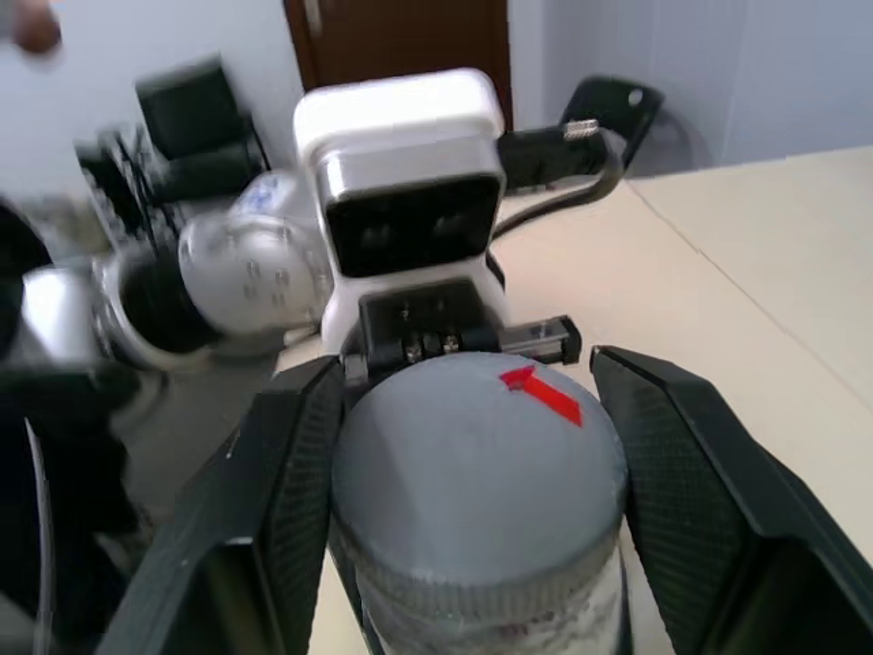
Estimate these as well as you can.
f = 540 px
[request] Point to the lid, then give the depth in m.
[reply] <476, 452>, 0.082 m
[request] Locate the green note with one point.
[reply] This image doesn't seem to have a green note in it.
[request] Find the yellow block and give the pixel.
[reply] No yellow block in view, so I can't say.
